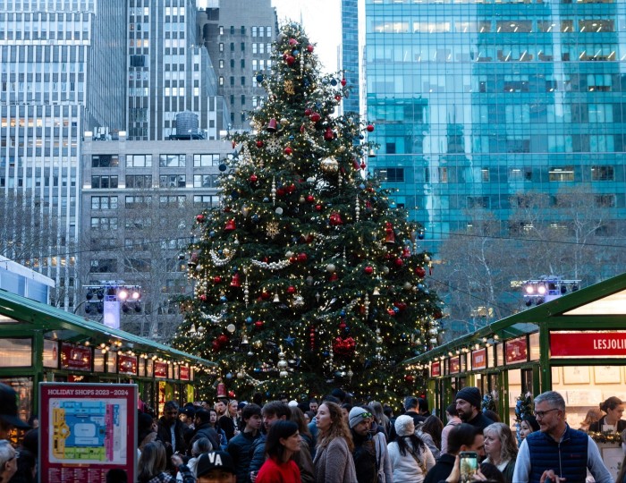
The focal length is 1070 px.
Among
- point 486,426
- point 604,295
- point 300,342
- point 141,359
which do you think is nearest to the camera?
point 486,426

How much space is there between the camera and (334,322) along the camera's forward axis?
28.6 metres

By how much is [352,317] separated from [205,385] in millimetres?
5202

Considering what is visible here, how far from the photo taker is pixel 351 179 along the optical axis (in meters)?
31.6

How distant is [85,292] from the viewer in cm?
7338

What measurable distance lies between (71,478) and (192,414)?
710 cm

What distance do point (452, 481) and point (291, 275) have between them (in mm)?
22484

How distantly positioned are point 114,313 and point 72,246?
30983 millimetres

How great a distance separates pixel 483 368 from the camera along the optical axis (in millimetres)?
20641

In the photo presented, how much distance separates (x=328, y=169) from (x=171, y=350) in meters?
7.40

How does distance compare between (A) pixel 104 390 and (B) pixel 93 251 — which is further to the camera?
(B) pixel 93 251

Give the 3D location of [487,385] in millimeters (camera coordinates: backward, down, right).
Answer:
(-20594, 2756, 3357)

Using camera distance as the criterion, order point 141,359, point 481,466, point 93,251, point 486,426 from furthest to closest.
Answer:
point 93,251
point 141,359
point 486,426
point 481,466

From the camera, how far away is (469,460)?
659 cm

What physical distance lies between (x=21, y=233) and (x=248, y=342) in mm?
43244

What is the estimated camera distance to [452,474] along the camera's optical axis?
704 centimetres

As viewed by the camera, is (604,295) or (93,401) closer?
(93,401)

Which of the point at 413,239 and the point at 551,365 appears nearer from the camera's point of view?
the point at 551,365

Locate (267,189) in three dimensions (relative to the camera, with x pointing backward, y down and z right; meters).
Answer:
(-30.09, -1.47, -1.27)

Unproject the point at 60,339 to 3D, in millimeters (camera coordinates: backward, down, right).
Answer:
(-16078, 1468, -3787)

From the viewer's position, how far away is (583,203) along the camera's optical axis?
73.7m

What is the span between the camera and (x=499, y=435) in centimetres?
880

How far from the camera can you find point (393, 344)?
3152 cm
